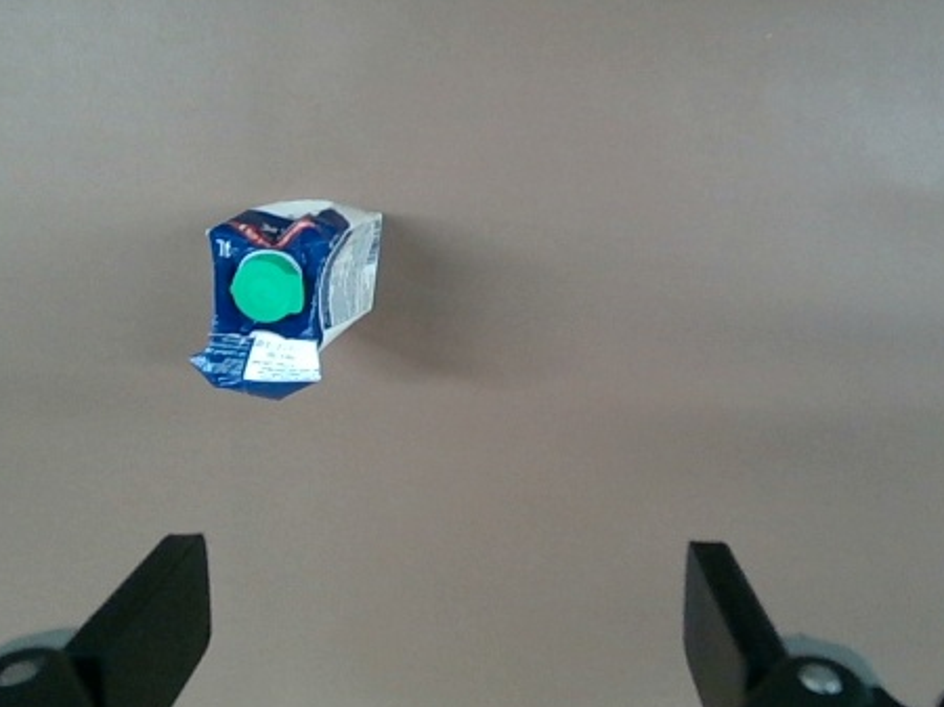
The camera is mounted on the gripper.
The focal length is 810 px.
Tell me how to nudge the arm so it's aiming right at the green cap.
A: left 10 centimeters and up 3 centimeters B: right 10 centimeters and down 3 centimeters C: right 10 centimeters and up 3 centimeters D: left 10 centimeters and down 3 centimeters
A: left 10 centimeters and up 3 centimeters
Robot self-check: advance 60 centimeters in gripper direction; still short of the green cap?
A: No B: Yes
A: No
